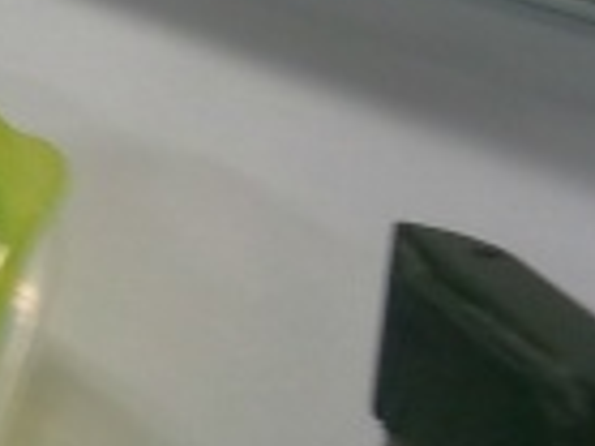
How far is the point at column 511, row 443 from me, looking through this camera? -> approximately 83 mm
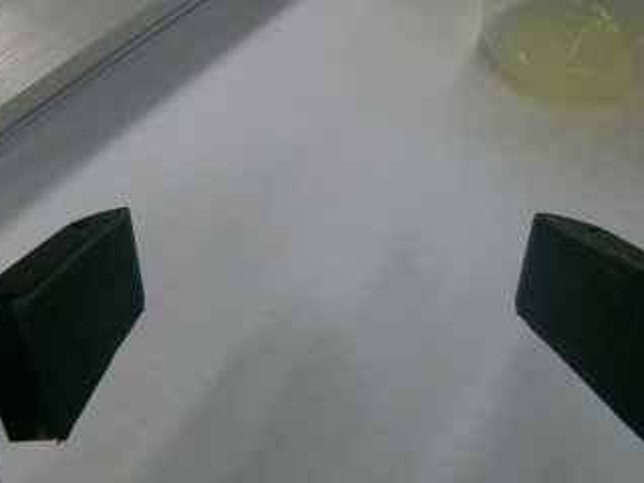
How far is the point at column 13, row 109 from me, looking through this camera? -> approximately 180 mm
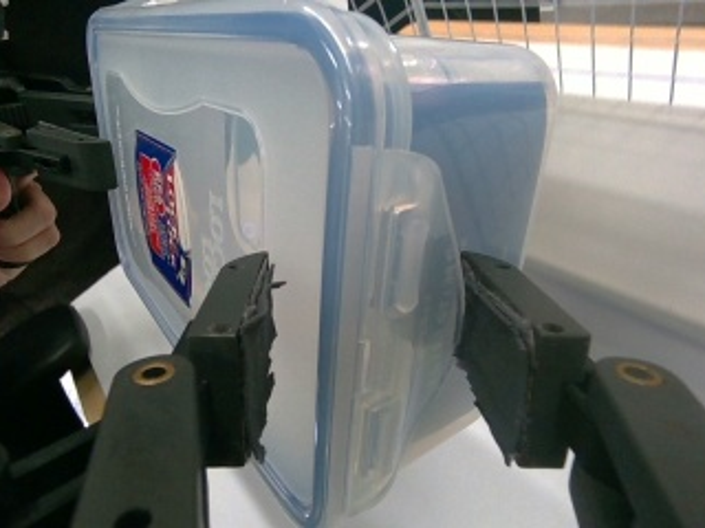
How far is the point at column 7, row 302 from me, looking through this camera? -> approximately 1063 mm
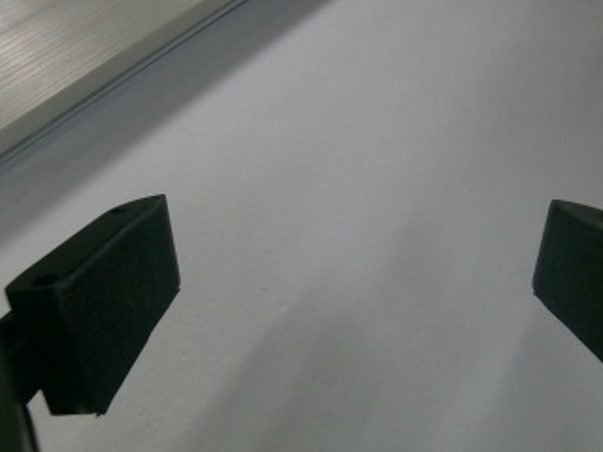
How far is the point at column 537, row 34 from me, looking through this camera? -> approximately 215 mm
